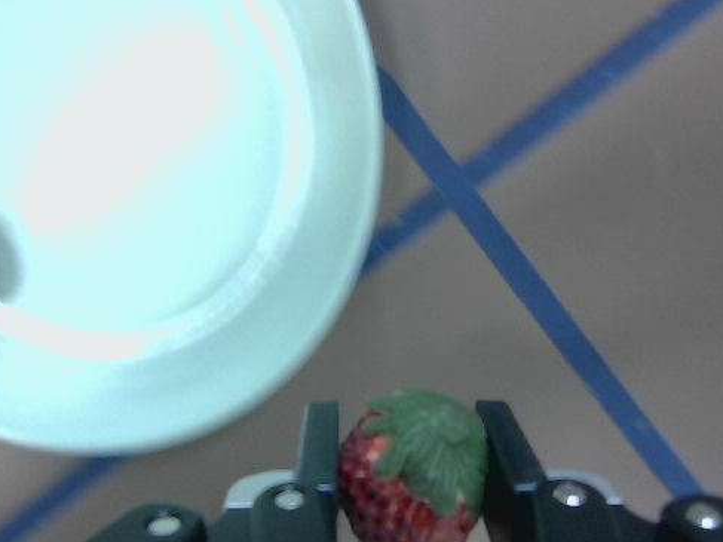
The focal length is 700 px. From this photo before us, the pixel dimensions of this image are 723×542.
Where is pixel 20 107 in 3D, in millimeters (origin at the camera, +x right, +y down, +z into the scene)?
(-107, -51, 218)

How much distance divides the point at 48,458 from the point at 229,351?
83 mm

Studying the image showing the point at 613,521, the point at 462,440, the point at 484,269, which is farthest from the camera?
the point at 484,269

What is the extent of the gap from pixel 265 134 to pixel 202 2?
43mm

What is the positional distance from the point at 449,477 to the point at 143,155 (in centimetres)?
14.5

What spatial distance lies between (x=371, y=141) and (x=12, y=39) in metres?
0.115

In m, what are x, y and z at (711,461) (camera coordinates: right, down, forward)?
(0.120, 0.065, 0.237)

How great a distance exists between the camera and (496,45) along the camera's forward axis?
0.211 m

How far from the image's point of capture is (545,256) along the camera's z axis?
0.736ft

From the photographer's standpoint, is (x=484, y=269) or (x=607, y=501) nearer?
(x=607, y=501)

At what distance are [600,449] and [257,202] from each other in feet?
0.469

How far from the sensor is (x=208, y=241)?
220 millimetres

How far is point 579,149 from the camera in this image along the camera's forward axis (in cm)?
21.6

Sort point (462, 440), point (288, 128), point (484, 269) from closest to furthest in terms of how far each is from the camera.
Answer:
point (462, 440), point (288, 128), point (484, 269)

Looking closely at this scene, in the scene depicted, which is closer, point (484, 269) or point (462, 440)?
point (462, 440)

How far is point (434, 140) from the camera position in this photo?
21.8 centimetres

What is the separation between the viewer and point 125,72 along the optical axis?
214mm

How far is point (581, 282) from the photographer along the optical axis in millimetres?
226

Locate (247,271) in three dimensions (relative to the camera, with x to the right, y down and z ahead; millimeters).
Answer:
(-38, 0, 228)

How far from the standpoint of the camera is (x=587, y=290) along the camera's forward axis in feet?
0.742

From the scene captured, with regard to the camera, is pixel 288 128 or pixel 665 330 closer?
pixel 288 128

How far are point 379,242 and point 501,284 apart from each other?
42 millimetres

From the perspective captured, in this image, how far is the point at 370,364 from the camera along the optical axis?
0.773 feet
